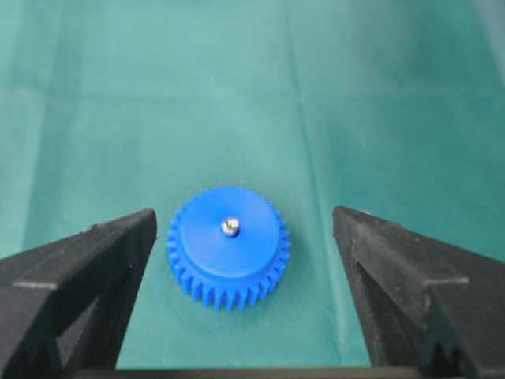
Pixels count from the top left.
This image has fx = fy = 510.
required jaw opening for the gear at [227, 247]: 9.1 centimeters.
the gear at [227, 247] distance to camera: 36.6 centimeters.
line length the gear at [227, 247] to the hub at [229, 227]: 1.4 centimeters.
